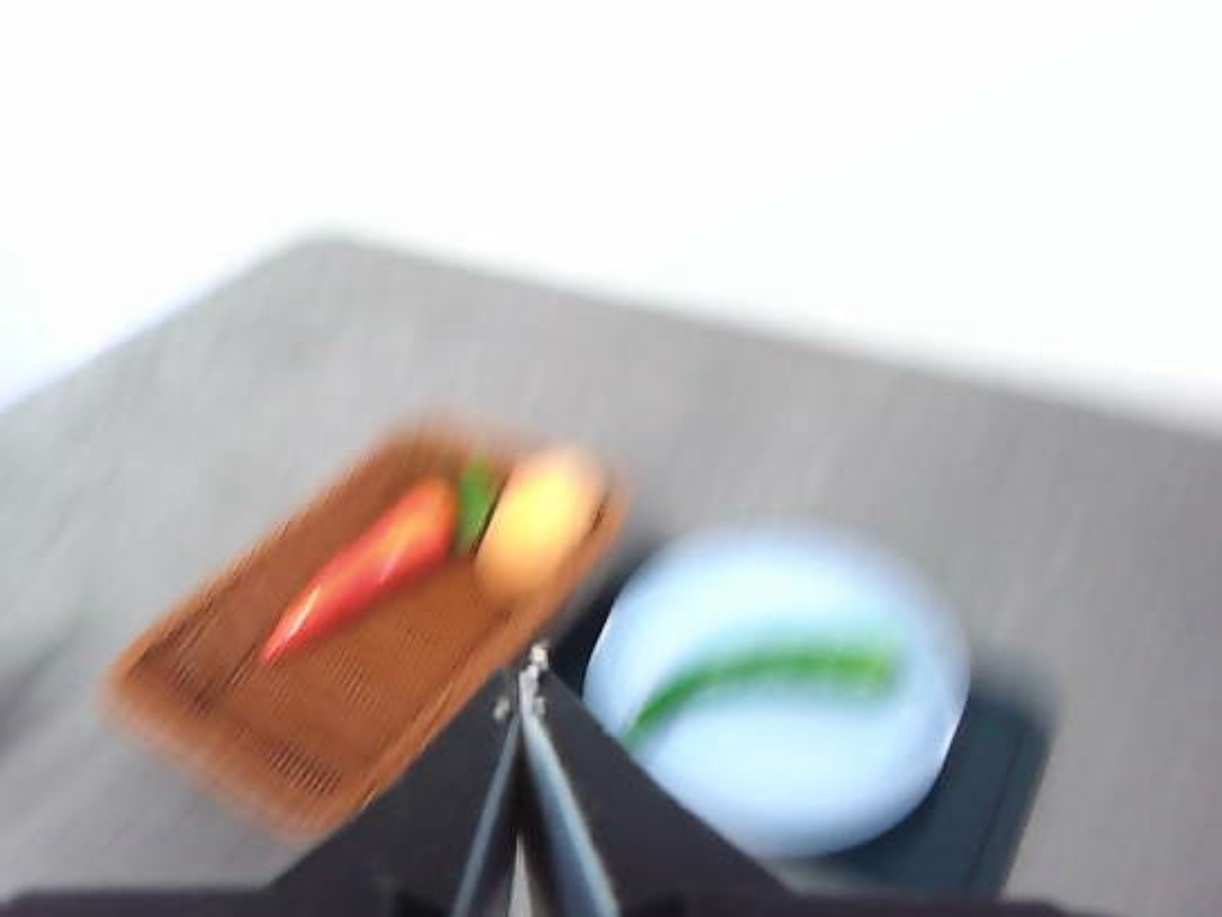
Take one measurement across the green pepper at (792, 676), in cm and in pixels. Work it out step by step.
Actual size ≈ 14.1 cm
Opposite edges: (644, 706), (897, 655)
Size in pixels = sqrt((897 - 644)^2 + (706 - 655)^2) = 258 px
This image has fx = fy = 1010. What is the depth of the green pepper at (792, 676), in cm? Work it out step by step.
Distance from the camera = focal length * actual size / size in pixels = 1010 * 14.1 / 258 = 55.2 cm
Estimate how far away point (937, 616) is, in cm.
61.8
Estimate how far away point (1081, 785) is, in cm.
52.1
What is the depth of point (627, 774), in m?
0.10
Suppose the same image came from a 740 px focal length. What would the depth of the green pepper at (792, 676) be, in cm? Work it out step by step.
Distance from the camera = focal length * actual size / size in pixels = 740 * 14.1 / 258 = 40.4 cm
